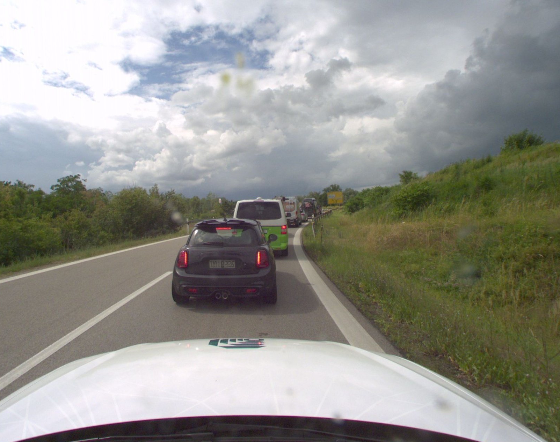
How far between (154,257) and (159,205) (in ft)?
64.2

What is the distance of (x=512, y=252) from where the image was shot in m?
8.48

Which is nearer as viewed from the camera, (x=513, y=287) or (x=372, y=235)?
(x=513, y=287)

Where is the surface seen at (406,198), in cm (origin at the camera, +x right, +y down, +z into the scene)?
(849, -159, 2509)

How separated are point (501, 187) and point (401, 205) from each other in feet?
25.7

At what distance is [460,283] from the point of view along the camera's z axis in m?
7.98

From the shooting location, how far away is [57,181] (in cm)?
6528

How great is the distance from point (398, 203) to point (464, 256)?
1795cm

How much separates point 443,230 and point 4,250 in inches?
696

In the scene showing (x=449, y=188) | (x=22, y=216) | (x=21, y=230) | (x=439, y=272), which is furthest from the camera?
(x=449, y=188)

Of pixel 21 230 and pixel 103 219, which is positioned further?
pixel 103 219

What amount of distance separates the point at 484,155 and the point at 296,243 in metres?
25.0

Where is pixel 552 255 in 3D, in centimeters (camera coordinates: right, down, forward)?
(547, 69, 789)

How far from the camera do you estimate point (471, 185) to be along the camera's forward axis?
22711mm

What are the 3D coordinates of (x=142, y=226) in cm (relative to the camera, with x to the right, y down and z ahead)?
(-1241, 53, 2865)

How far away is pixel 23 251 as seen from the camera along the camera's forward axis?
14.6 metres

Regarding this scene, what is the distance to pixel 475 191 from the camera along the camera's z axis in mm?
20958

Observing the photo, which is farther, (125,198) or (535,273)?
(125,198)

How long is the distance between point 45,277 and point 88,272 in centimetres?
100

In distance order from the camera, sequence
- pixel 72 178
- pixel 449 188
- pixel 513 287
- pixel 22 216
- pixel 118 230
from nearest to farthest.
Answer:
pixel 513 287 < pixel 22 216 < pixel 449 188 < pixel 118 230 < pixel 72 178

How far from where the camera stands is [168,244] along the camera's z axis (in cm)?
1616

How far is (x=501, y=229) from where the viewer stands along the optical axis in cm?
989

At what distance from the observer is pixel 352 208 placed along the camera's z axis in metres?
71.8
